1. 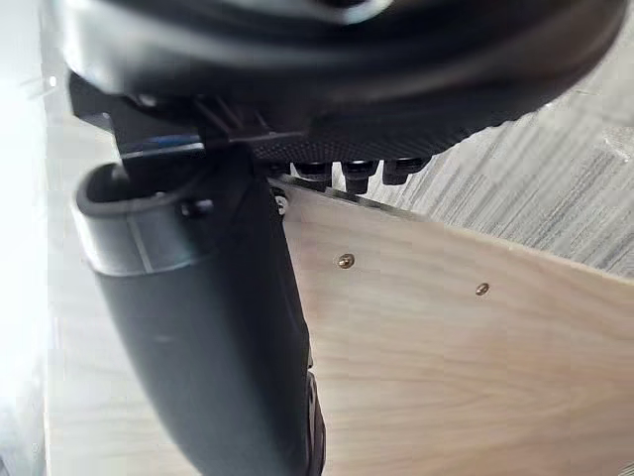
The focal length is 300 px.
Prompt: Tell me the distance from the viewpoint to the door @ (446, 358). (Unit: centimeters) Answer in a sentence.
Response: I'd say 18.5 centimeters.

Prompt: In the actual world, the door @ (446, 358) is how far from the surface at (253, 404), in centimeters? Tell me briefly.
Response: Estimated: 15.8 centimeters.

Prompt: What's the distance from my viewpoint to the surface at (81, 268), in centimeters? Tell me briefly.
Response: About 9.0 centimeters from the camera.

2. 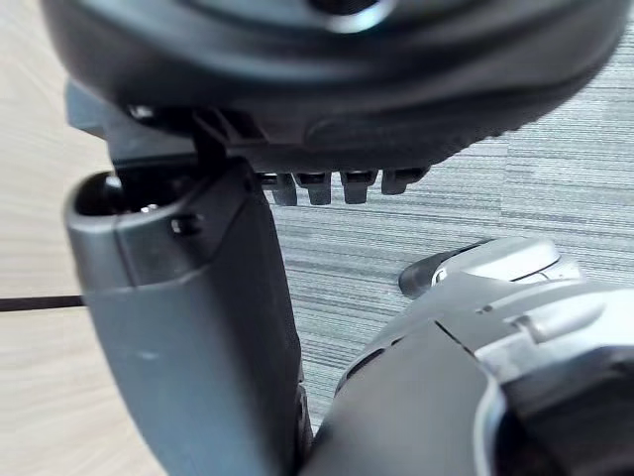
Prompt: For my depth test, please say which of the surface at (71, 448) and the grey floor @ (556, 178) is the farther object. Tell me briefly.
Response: The grey floor @ (556, 178), by depth.

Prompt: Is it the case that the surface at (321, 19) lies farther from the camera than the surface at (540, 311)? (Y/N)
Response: N

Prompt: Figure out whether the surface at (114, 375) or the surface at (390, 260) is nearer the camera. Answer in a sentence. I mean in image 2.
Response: The surface at (114, 375) is closer to the camera.

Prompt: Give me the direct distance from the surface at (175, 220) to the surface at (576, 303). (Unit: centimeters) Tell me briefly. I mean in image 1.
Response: Around 23.3 centimeters.

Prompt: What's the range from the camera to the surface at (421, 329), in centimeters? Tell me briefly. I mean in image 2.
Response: Depth: 10.1 centimeters.

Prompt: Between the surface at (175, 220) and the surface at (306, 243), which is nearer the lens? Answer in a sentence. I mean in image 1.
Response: The nearer one is the surface at (175, 220).

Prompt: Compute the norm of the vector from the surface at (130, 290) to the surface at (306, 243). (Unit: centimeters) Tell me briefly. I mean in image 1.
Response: Close to 7.1 centimeters.

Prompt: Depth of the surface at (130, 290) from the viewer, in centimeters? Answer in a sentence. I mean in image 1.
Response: I'd say 5.1 centimeters.

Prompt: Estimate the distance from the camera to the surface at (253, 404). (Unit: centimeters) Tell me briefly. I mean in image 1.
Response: Close to 6.2 centimeters.

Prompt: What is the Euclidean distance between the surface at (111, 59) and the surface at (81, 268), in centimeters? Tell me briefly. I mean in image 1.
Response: roughly 7.3 centimeters

